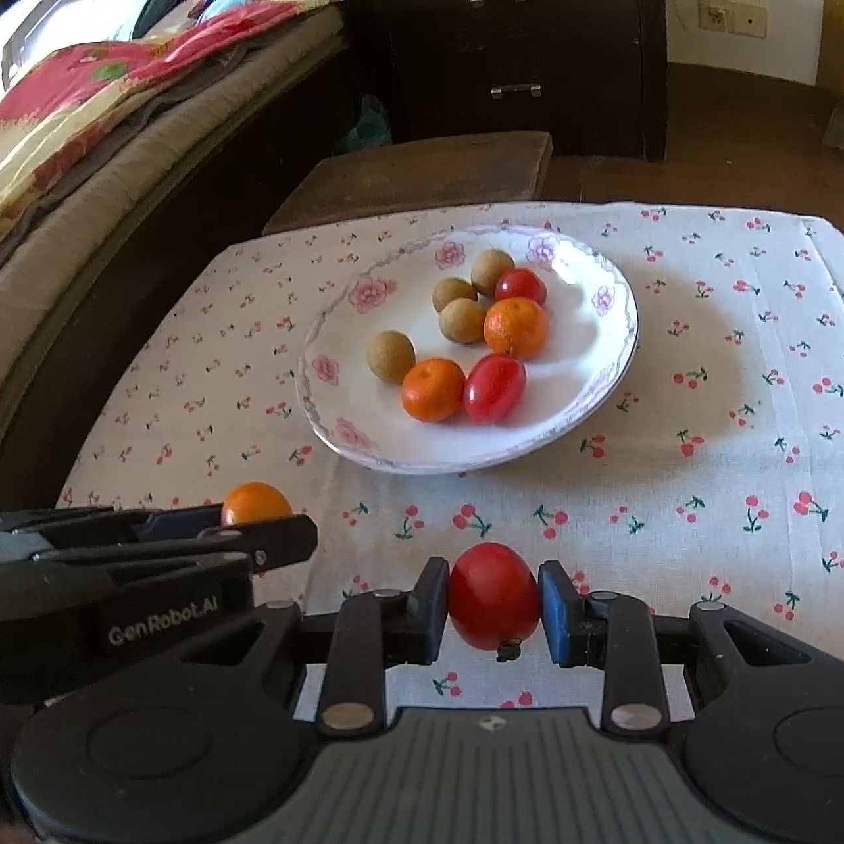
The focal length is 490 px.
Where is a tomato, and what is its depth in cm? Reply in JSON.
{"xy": [493, 596], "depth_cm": 12.7}
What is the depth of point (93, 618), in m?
0.076
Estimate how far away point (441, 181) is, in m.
0.397
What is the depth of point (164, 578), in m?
0.096
